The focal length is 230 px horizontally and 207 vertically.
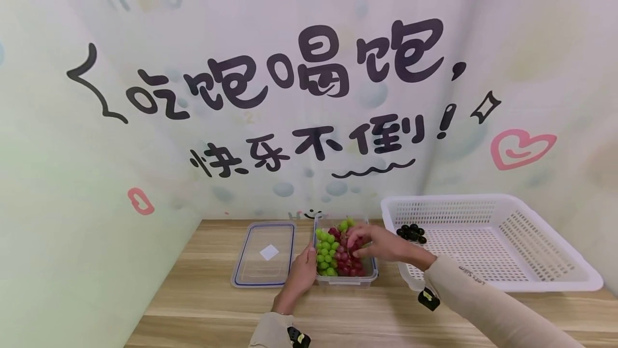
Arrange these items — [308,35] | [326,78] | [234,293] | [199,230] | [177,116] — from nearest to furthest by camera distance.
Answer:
[308,35] < [326,78] < [177,116] < [234,293] < [199,230]

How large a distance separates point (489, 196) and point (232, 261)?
698mm

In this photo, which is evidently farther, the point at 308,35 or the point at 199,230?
the point at 199,230

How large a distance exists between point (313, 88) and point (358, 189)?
0.315m

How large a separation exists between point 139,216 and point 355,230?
1.831 ft

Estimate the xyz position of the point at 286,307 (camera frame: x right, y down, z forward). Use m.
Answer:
(-0.043, 0.272, 0.424)

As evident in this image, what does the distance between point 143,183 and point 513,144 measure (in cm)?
87.7

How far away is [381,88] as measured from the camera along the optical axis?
1.432ft

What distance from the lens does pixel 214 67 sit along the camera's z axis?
0.415 meters

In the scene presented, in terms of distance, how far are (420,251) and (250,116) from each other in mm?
432

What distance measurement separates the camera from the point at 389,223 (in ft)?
1.848

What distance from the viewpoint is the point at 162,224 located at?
25.13 inches

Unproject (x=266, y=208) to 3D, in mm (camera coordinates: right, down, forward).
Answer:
(-131, 117, 702)

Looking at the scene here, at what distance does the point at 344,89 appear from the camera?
0.445m

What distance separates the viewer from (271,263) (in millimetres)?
601

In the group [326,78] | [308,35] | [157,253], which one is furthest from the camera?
[157,253]

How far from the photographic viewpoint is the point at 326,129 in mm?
504

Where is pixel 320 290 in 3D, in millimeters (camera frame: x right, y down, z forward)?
(25, 297, 532)

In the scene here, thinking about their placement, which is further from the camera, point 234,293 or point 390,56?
point 234,293

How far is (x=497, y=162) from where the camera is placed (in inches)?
22.04

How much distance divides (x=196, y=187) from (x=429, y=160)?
24.12 inches

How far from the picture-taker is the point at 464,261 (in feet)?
1.839

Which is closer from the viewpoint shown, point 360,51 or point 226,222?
point 360,51
